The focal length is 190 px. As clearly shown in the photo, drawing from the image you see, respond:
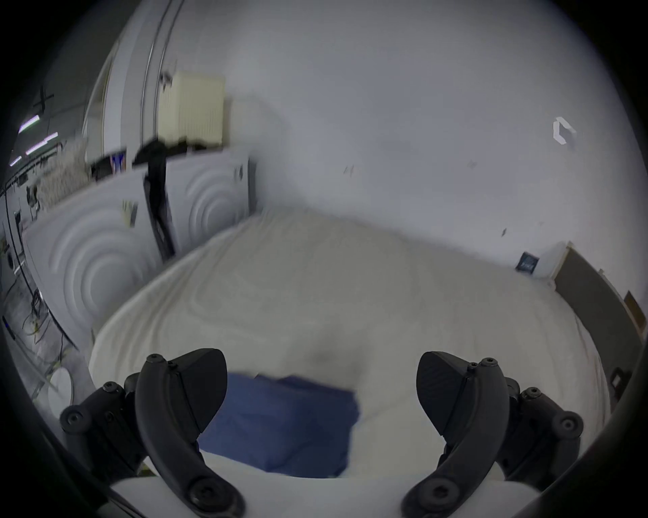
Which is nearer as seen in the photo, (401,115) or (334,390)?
(334,390)

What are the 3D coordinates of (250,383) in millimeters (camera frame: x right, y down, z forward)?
(-132, 222, 281)

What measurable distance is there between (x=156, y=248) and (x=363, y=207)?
1.061 meters

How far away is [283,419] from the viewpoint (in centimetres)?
23.8

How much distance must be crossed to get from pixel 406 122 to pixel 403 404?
3.604 ft

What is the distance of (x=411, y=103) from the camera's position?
67.5cm

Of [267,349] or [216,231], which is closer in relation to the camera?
[267,349]

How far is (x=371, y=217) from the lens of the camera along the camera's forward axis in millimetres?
1063

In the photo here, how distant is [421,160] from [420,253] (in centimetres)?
48.3

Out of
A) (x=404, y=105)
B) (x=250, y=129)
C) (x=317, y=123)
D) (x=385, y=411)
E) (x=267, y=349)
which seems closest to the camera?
(x=385, y=411)

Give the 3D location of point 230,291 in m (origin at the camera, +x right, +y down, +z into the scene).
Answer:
(-0.258, 0.085, 0.481)

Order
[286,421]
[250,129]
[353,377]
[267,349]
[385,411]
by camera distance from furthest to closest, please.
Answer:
1. [250,129]
2. [267,349]
3. [353,377]
4. [385,411]
5. [286,421]

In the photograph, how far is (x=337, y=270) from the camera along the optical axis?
1.998 feet

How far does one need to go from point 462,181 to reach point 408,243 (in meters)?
0.466

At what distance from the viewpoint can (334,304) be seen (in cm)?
49.0

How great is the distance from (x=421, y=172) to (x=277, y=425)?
3.634 feet

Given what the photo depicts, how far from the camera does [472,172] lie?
728 mm

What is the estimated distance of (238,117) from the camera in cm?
99.9

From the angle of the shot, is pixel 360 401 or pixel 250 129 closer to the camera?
pixel 360 401

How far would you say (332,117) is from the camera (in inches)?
33.47

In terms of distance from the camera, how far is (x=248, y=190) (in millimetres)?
1123

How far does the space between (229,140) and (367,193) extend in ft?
3.488

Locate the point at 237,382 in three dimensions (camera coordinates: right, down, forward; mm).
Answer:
(-158, 224, 281)
